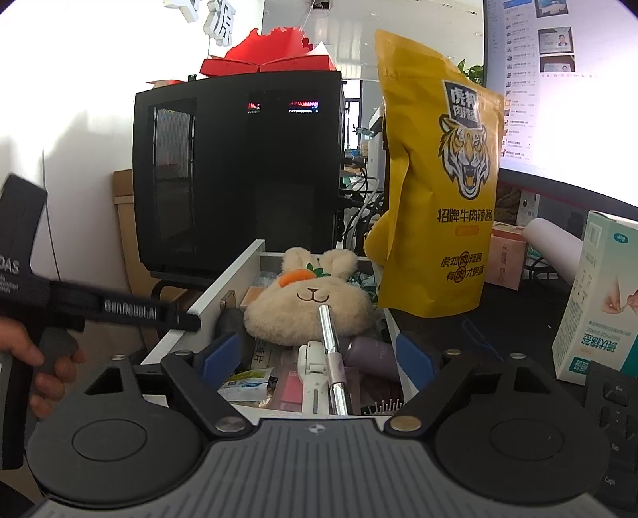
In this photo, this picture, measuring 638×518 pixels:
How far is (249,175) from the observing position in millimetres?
491

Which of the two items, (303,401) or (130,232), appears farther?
(130,232)

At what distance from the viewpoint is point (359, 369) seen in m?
0.29

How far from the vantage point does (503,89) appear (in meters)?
0.29

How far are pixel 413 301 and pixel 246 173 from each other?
0.38m

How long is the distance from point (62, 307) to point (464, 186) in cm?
28.3

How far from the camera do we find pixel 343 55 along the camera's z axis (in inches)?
107.26

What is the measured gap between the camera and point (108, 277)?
3.049ft

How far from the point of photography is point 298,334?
28.8cm

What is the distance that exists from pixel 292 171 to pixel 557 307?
430 millimetres

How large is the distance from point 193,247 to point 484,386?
56.4 cm

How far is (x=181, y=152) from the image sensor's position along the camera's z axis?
1.615ft

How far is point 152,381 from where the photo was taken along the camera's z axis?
0.08m

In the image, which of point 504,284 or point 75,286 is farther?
point 504,284

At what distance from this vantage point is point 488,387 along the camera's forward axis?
0.07 m

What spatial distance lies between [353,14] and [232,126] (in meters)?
2.98

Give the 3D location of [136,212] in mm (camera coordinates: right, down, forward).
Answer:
(-378, -116, 536)

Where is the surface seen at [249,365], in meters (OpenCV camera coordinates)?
(-0.077, 0.109, 0.316)

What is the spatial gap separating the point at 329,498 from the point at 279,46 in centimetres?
72.9

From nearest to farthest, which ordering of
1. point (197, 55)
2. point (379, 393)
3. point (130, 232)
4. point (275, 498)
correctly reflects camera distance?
point (275, 498), point (379, 393), point (130, 232), point (197, 55)

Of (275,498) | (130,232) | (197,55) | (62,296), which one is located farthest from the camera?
(197,55)

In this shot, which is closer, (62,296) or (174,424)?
(174,424)

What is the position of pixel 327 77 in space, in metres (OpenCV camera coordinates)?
(0.016, -0.310, 0.416)
